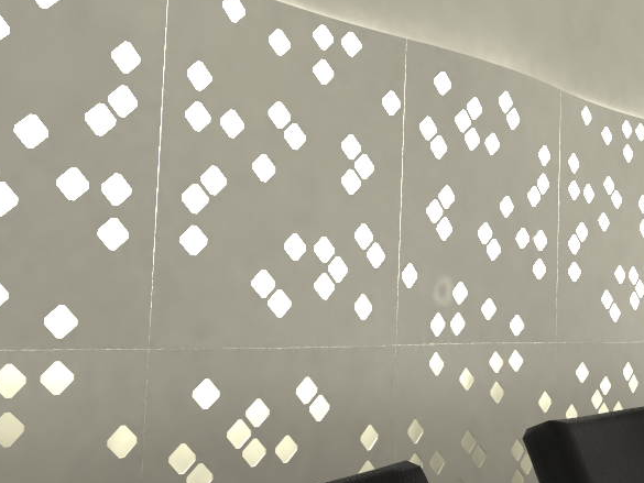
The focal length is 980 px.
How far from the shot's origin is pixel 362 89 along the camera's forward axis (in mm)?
1988

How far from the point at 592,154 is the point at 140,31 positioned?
4.66ft

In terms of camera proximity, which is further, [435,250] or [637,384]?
[637,384]

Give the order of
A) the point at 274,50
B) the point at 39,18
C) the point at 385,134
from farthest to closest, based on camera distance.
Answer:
the point at 385,134 > the point at 274,50 > the point at 39,18

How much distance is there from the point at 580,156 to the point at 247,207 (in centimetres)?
114

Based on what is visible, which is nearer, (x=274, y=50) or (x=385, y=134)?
(x=274, y=50)

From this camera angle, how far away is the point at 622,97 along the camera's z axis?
9.21 ft

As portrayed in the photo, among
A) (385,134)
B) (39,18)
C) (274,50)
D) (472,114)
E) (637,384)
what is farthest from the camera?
(637,384)

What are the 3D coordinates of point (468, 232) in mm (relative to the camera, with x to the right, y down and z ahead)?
(334, -20, 2211)

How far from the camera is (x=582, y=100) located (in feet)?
8.44

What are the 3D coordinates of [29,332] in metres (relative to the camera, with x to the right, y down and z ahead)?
(-0.44, 0.14, 1.51)

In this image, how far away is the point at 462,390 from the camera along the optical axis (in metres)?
2.20

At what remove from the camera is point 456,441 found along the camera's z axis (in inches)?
85.4

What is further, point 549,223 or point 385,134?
point 549,223

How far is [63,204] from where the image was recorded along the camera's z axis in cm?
154

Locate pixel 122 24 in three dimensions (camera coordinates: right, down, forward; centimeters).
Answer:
(-32, -35, 160)

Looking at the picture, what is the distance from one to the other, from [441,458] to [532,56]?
105 cm

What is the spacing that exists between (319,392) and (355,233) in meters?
0.36

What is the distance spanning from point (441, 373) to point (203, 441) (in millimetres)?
658

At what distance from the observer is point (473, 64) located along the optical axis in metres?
2.20

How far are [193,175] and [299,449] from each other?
21.7 inches

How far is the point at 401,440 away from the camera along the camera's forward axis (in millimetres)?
2039

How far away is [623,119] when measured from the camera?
273 centimetres
